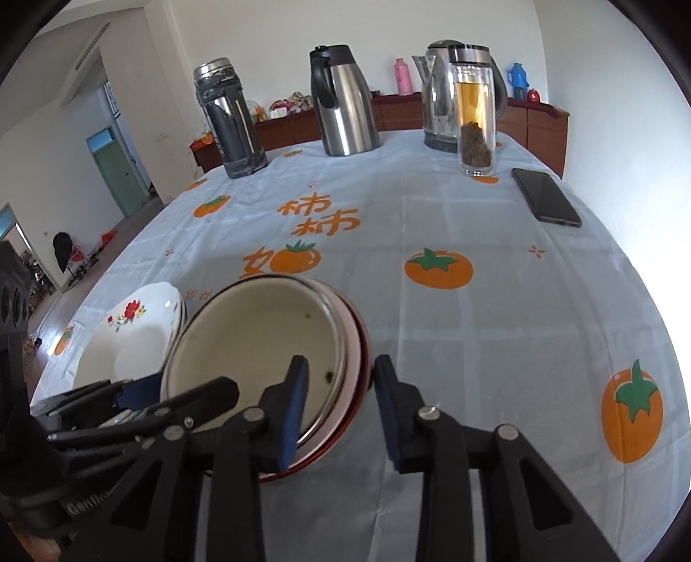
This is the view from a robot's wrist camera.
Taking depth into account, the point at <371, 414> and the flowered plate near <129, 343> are 0.271 m apart.
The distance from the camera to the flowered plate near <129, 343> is 0.223 m.
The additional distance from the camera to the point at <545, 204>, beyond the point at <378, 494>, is 0.159 m.
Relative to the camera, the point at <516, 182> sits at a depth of 0.335 m.
